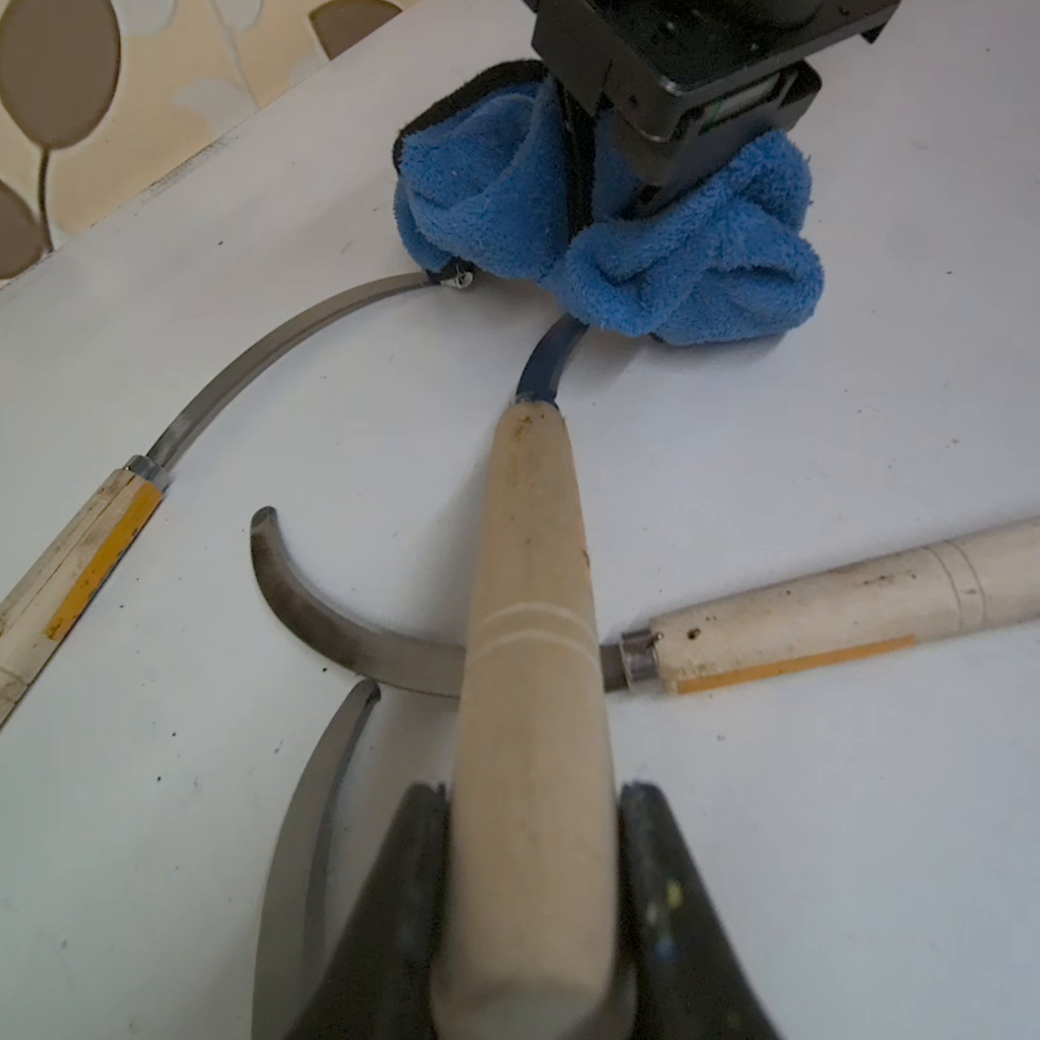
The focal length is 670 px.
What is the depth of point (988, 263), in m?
0.263
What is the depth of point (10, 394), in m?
0.359
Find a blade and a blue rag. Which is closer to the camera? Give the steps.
Blade: at (288, 968), depth ≈ 16.6 cm
Blue rag: at (691, 274), depth ≈ 22.6 cm
Comparison: 16.6 < 22.6
Closer to the camera: blade
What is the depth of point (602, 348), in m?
0.280
